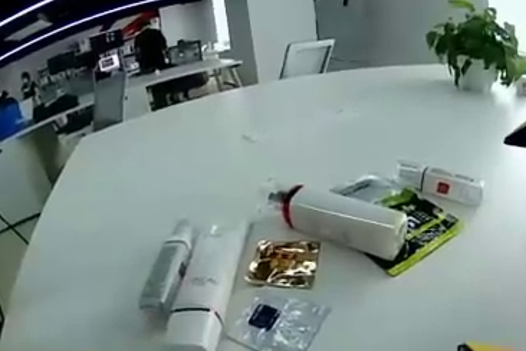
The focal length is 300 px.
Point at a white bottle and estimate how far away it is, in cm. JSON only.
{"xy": [372, 228], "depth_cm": 27.3}
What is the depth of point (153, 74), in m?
2.633
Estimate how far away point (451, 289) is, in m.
0.234
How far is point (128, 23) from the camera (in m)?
4.427
